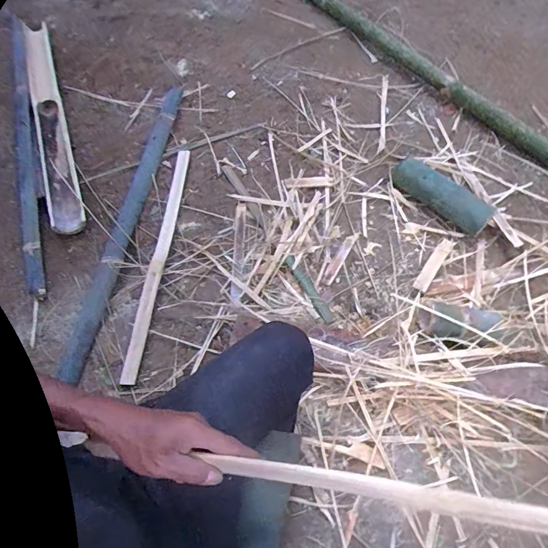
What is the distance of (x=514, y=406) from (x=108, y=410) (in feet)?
2.46

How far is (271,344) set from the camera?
2.149 ft

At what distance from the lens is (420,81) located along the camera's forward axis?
4.207ft

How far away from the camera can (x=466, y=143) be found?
3.806 feet

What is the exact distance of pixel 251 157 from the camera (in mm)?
1075

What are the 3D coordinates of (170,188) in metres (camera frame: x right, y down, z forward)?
(-0.260, -0.216, 1.005)

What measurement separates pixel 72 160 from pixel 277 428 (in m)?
0.94

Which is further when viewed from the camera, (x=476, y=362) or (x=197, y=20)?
(x=197, y=20)

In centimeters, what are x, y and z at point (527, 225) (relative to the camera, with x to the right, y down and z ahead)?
(66.6, -12.7, 104.8)

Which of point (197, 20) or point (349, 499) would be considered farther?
point (197, 20)

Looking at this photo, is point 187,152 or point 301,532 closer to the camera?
point 301,532

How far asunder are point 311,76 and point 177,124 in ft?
1.50

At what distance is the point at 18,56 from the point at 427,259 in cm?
131.5

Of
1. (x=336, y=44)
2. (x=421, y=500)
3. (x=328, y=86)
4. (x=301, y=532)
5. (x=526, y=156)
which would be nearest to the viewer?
(x=421, y=500)

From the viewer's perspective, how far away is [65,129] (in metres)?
1.11

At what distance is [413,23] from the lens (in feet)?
4.69

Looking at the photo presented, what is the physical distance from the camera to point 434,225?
3.308ft

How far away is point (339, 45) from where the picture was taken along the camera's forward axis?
4.585 feet

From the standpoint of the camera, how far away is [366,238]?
988mm

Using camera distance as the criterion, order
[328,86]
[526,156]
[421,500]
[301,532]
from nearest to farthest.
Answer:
1. [421,500]
2. [301,532]
3. [526,156]
4. [328,86]

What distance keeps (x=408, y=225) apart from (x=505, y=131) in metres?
0.47

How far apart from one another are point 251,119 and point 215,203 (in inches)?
12.59

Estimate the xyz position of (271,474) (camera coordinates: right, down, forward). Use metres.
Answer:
(-0.002, 0.186, 0.369)
